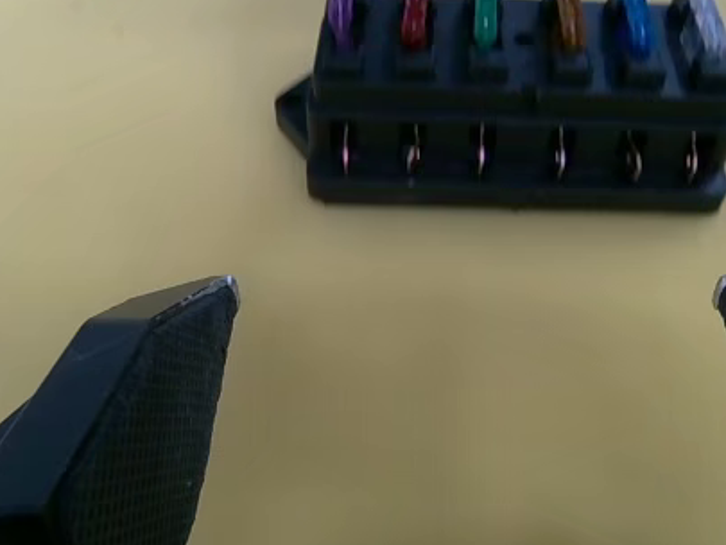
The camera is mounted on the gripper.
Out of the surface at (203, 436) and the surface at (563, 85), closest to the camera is the surface at (203, 436).
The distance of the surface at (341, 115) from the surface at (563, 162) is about 2 inches.
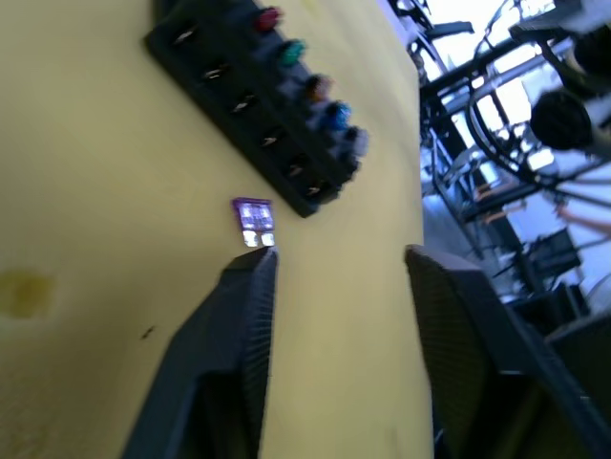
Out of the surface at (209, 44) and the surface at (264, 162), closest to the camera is the surface at (209, 44).
